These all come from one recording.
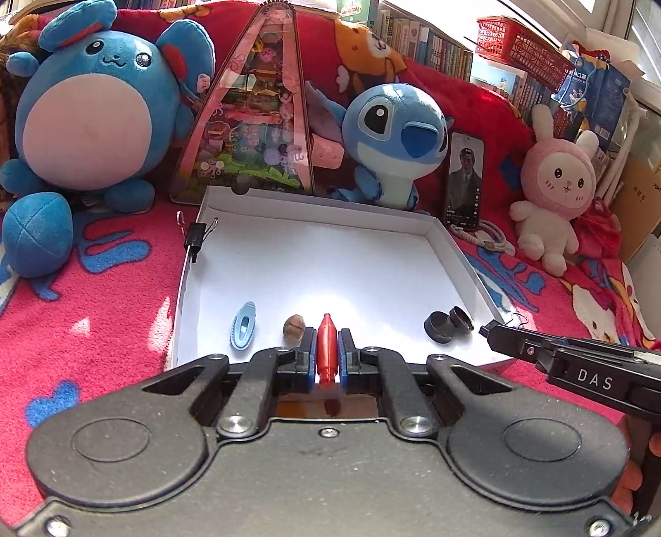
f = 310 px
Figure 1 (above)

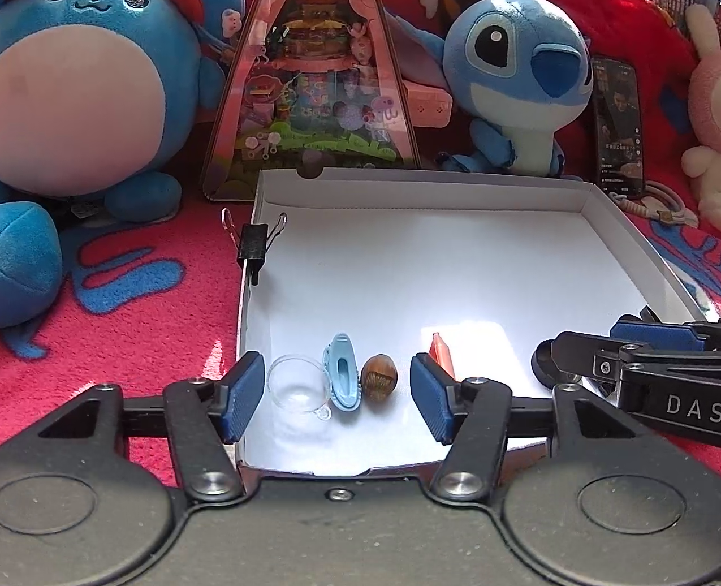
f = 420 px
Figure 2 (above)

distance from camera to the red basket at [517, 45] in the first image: 38 centimetres
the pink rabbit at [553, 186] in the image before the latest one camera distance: 43 centimetres
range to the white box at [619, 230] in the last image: 31 centimetres
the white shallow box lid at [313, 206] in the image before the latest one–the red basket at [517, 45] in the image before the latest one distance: 50 centimetres
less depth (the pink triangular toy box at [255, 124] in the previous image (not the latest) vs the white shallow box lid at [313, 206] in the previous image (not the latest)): the pink triangular toy box
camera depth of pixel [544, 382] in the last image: 22 centimetres
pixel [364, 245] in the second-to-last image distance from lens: 36 centimetres
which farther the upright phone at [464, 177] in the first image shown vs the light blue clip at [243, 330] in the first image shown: the upright phone
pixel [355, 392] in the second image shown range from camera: 19 centimetres
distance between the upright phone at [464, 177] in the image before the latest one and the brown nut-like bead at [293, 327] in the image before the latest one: 40 centimetres
